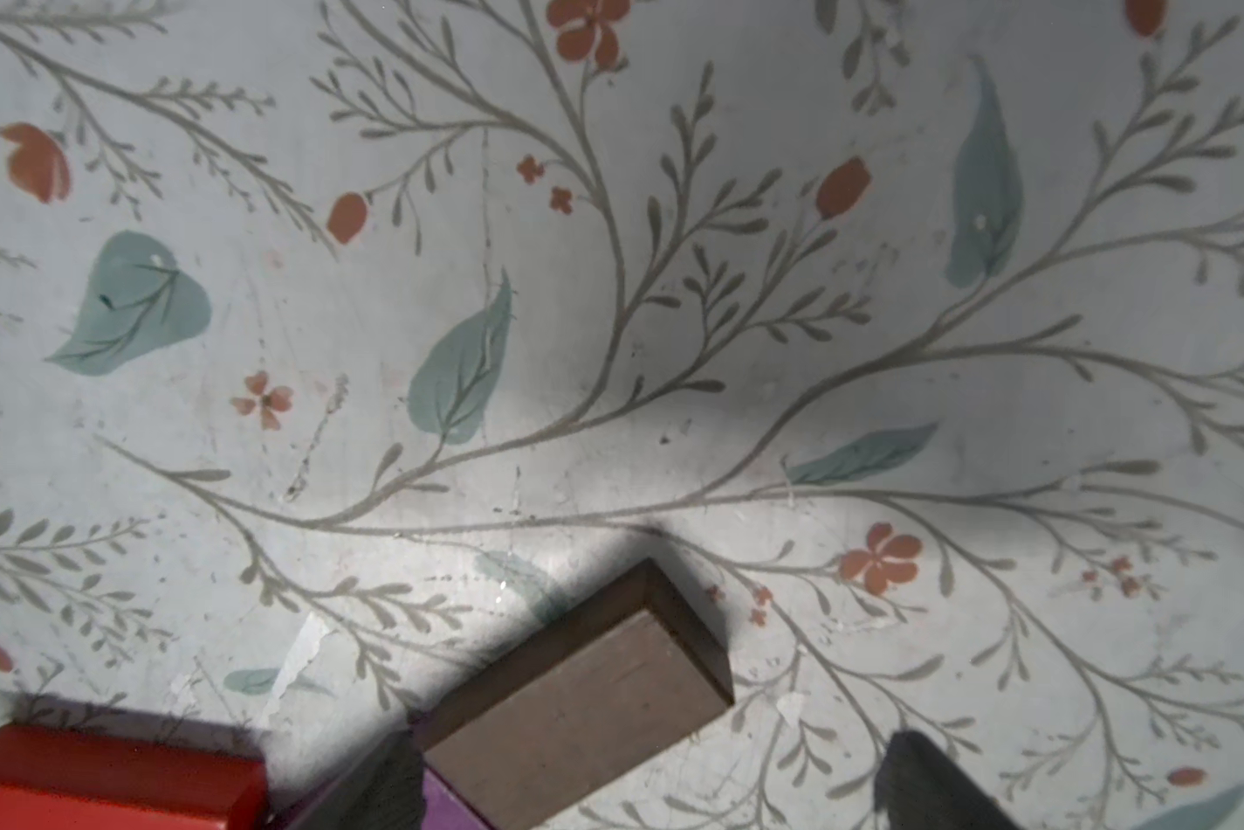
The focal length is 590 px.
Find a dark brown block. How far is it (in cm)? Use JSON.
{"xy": [620, 676], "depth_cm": 11.4}
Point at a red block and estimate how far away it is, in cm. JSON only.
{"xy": [85, 812], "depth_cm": 12.7}
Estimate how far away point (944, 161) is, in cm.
9.8
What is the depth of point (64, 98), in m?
0.096
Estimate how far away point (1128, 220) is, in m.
0.100
